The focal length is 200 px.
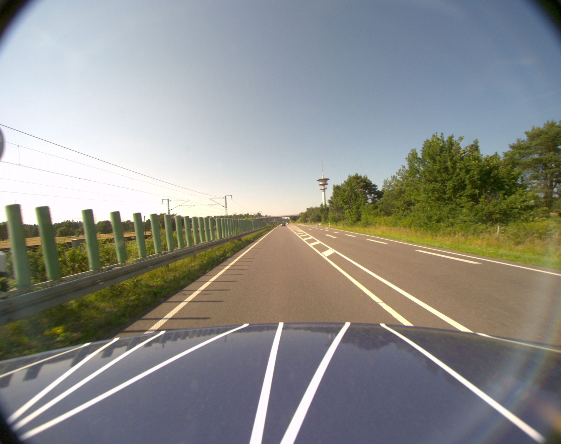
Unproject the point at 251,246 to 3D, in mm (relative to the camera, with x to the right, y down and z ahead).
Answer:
(-2117, 1574, 13766)

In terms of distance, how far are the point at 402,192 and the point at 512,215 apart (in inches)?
1152

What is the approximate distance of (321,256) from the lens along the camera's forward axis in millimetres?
9291

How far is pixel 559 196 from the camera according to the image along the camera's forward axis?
1303 inches

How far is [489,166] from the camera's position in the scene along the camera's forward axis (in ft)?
40.8

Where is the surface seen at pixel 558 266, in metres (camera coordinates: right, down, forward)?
(9.07, 1.38, 6.45)

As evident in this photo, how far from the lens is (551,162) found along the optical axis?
30754 mm

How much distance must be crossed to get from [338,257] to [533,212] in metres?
11.6

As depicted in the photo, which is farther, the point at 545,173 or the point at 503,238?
the point at 545,173

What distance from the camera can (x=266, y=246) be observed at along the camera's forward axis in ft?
44.6

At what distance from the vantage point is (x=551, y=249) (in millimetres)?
7472

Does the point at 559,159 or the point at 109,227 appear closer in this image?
the point at 109,227

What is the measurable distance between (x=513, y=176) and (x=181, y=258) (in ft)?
60.7

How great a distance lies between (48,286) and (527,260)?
1324 centimetres

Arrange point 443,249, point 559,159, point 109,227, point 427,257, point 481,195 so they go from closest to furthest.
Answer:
1. point 109,227
2. point 427,257
3. point 443,249
4. point 481,195
5. point 559,159

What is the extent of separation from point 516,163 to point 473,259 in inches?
365

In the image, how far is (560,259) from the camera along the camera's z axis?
6889 mm

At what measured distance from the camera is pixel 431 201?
1518cm

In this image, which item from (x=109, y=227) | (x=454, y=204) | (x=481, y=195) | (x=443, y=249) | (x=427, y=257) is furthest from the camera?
(x=454, y=204)

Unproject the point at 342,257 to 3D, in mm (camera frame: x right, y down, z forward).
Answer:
(2810, 1513, 9050)

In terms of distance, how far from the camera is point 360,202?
36.5 m

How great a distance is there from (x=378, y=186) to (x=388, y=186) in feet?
90.3

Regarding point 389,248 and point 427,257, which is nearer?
point 427,257
